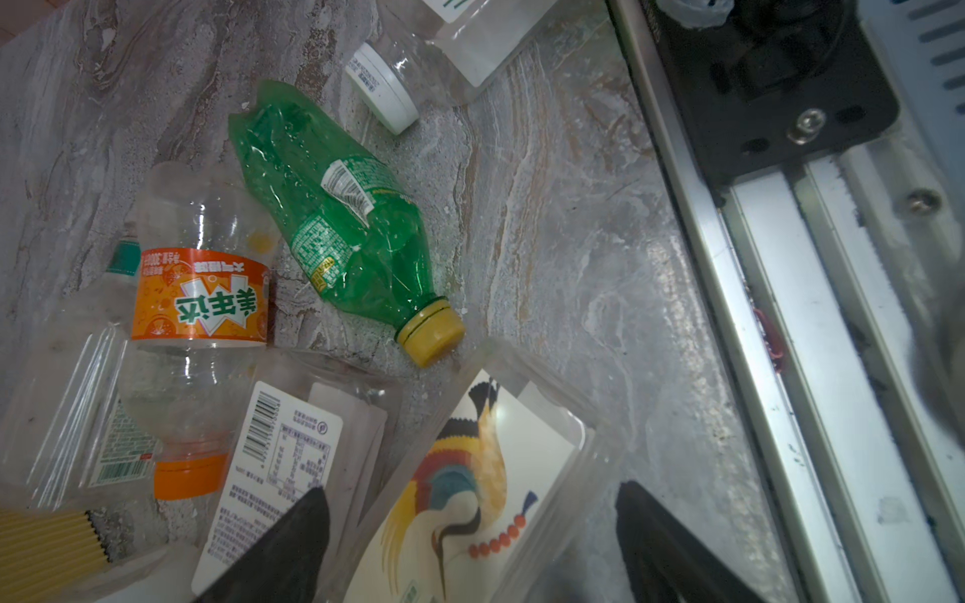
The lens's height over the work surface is 17 centimetres.
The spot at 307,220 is 3 centimetres above the work surface.
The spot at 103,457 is 5 centimetres above the work surface.
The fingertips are 7 centimetres off the work surface.
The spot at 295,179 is 4 centimetres above the work surface.
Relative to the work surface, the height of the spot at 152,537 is 0 centimetres.
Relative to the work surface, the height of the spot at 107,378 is 5 centimetres.
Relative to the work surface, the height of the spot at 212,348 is 4 centimetres.
